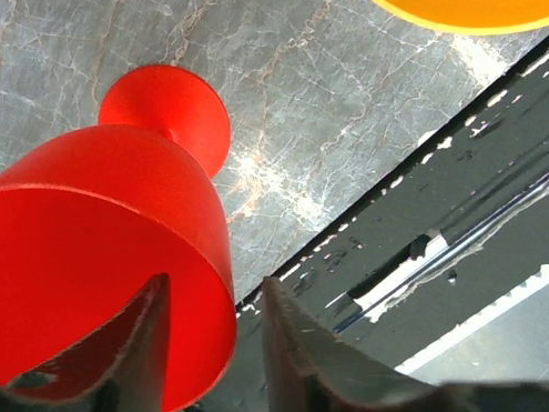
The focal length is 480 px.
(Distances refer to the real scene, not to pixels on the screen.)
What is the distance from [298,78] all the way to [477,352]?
23.2 centimetres

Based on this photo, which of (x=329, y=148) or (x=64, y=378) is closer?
(x=64, y=378)

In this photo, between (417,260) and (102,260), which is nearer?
(102,260)

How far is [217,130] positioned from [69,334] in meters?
0.144

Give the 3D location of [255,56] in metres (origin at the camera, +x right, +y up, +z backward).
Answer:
(-0.011, 0.078, -0.253)

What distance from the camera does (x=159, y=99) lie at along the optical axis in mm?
255

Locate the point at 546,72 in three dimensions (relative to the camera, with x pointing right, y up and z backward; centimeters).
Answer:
(13.9, 6.8, -26.5)

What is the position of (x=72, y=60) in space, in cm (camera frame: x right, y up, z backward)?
(-10.8, 7.7, -24.8)

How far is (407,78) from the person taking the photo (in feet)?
0.862

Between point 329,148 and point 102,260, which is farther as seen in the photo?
point 329,148

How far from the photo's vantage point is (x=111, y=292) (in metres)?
0.177

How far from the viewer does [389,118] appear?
27.2cm

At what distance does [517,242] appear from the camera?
0.307 m

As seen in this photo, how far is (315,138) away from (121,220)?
128 mm

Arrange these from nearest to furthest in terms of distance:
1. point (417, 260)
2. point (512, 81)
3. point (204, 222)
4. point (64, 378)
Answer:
point (64, 378), point (204, 222), point (512, 81), point (417, 260)

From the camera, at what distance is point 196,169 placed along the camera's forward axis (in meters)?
0.156

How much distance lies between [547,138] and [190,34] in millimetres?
202

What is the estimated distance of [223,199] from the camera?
288 mm

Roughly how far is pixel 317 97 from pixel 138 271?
0.139 m

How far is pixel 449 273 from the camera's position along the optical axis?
316mm

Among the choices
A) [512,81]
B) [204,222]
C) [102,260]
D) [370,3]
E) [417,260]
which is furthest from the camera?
[417,260]

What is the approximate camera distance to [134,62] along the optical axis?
250 mm

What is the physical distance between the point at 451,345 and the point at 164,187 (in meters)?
0.286
